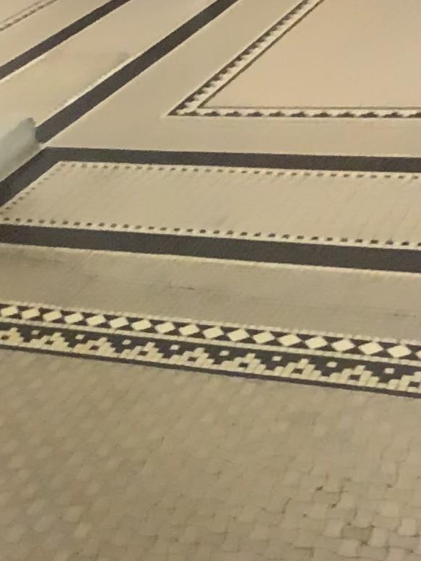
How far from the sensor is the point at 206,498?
2.09 m

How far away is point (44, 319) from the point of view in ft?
9.15

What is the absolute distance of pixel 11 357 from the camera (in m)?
2.65

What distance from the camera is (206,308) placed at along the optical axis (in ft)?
9.01

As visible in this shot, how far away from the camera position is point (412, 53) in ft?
14.0

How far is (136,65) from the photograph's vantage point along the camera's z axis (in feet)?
14.9

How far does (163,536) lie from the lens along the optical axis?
2003 millimetres

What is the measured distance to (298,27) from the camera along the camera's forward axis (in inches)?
188

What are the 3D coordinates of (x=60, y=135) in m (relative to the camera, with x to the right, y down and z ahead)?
(-0.50, -0.49, 3.90)

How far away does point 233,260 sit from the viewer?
9.72ft
